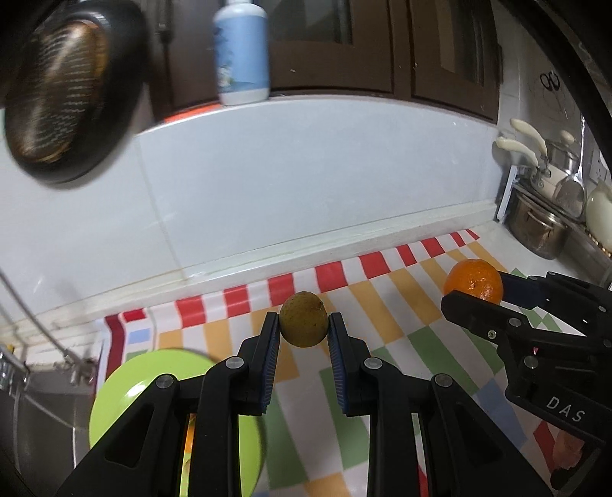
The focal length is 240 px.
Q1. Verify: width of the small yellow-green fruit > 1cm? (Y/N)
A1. Y

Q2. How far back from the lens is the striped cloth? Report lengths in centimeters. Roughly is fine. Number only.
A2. 29

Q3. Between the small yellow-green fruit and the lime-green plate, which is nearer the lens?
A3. small yellow-green fruit

